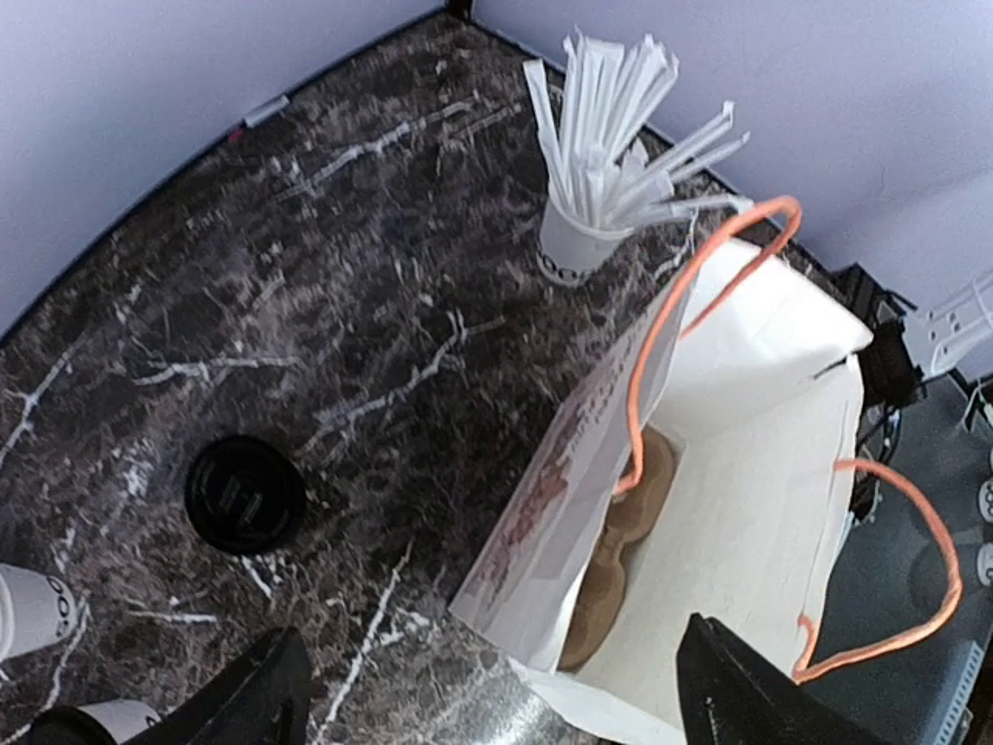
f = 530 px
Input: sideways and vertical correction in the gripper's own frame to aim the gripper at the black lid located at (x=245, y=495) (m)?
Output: left: 0.186m and down: 0.149m
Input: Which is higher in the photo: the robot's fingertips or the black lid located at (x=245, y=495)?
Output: the black lid located at (x=245, y=495)
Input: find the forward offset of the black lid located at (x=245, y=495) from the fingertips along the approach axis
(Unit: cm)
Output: 24.0cm
